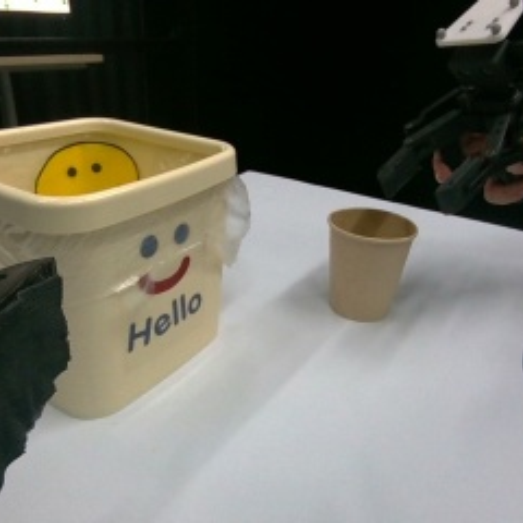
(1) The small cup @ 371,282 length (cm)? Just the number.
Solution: 9.9
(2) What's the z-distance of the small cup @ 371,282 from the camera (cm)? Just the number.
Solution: 38.6
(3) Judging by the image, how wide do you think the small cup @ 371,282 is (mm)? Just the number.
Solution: 59
